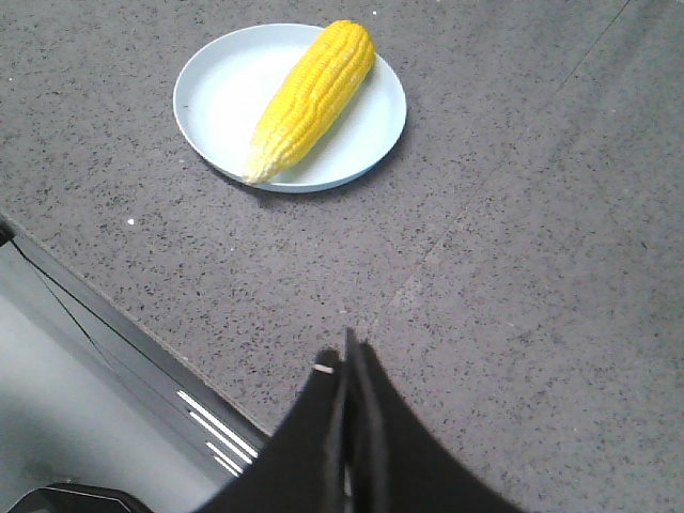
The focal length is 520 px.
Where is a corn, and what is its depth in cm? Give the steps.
Pixel: (326, 77)
Endpoints: (281, 87), (331, 124)
Apparent size = sqrt((331 - 281)^2 + (124 - 87)^2) = 62 px
True size ≈ 4.6 cm
Distance = focal length * true size / apparent size = 520 * 4.6 / 62 = 38.6 cm
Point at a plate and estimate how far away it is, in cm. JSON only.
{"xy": [224, 90], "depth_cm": 44.6}
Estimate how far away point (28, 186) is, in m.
0.38
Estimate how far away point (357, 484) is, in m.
0.09
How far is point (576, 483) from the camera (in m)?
0.30
